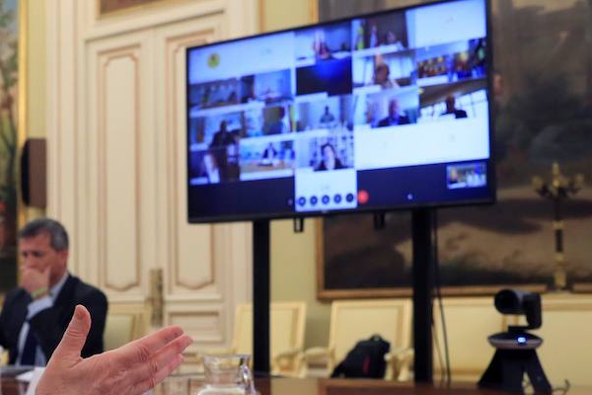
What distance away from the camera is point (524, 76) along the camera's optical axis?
522cm

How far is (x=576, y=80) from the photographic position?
5100 mm

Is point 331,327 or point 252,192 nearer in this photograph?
point 252,192

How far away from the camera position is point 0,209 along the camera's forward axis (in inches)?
269

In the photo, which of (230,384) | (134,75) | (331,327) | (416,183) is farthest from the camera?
(134,75)

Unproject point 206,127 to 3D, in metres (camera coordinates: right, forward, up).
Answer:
(-0.27, 2.76, 0.20)

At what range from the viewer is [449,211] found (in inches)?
205

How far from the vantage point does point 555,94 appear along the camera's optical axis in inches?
202

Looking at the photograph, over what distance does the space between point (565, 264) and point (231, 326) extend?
2.07 m

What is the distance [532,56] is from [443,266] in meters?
1.21

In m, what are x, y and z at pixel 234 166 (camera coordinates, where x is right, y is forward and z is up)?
(-0.18, 2.73, 0.09)

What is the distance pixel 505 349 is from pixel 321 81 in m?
0.88

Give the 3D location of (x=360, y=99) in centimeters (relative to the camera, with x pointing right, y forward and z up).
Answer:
(17, 255, 26)

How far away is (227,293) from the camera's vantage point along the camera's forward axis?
5.93m

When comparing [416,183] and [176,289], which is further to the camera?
[176,289]

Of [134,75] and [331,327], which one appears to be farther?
[134,75]

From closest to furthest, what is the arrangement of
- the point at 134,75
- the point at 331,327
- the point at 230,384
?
the point at 230,384 → the point at 331,327 → the point at 134,75

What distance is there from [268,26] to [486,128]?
3820 mm

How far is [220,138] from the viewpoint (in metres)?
2.74

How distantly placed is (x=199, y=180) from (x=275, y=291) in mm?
3100

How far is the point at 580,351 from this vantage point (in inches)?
110

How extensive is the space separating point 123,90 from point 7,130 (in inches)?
42.0

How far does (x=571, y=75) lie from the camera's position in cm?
511
